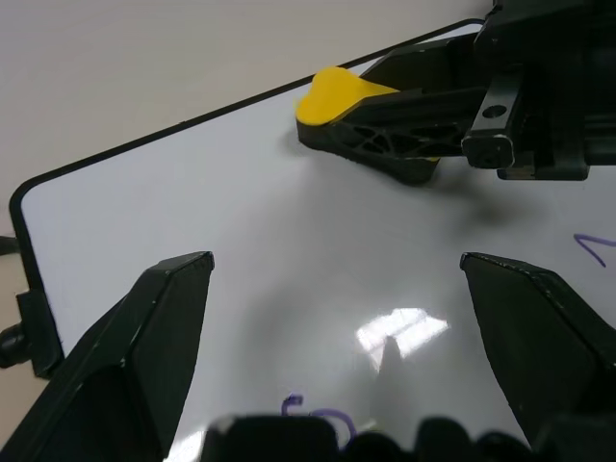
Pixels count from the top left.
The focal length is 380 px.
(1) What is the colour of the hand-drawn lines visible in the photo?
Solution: Purple
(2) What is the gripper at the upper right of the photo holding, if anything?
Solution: It is holding a yellow and black eraser.
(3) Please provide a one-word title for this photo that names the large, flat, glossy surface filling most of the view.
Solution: Whiteboard
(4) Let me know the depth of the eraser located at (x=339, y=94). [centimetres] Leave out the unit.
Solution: 17.4
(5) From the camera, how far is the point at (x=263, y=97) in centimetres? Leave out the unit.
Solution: 20.7
